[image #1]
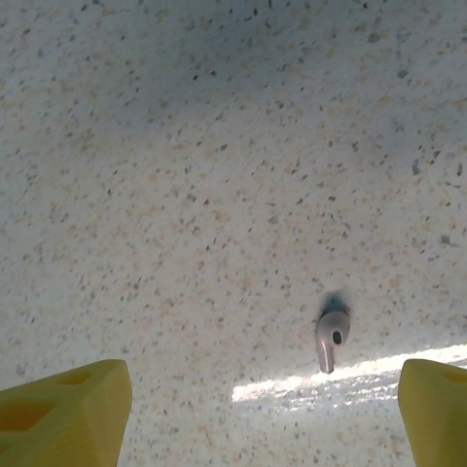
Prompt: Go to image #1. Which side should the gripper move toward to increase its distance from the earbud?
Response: left

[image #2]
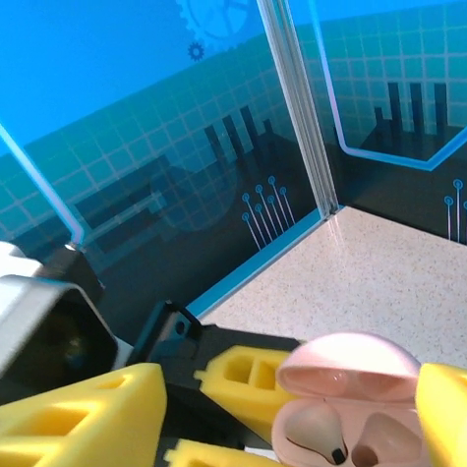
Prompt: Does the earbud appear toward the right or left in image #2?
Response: right

